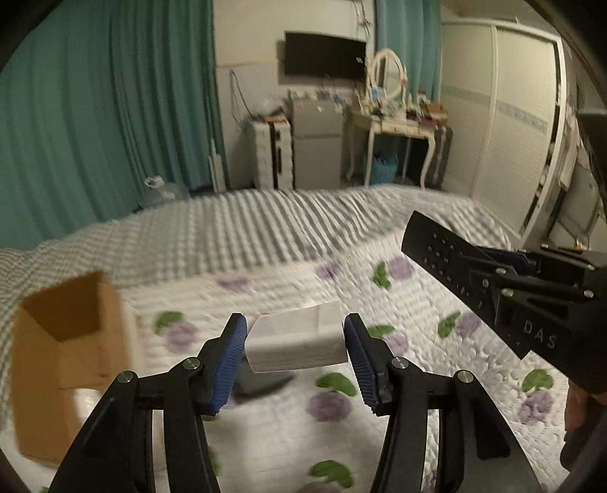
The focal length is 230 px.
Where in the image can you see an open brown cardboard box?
[64, 341]

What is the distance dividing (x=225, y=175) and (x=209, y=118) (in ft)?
1.843

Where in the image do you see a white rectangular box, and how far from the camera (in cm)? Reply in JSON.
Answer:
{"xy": [297, 341], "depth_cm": 10.6}

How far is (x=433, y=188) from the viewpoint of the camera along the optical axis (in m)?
2.026

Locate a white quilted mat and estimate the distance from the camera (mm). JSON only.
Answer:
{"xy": [398, 326], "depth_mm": 290}

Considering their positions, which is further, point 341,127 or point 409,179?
point 409,179

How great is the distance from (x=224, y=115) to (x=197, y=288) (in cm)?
187.6

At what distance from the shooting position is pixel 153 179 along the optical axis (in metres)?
1.272

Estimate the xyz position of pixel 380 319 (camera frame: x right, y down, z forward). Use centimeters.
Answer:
(11.9, 8.2, 29.9)

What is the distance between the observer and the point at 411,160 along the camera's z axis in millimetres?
2069

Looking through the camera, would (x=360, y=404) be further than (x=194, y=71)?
No

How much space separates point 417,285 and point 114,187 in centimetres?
197.3

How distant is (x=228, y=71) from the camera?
1376mm

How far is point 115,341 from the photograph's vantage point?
169 millimetres

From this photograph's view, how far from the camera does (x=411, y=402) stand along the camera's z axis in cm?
5.5

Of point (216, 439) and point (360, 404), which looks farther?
point (360, 404)

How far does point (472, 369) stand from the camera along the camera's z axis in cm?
19.2

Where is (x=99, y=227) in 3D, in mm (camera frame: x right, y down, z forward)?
(-459, -76, 408)

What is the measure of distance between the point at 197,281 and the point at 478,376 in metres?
0.383

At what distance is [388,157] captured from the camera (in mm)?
1936
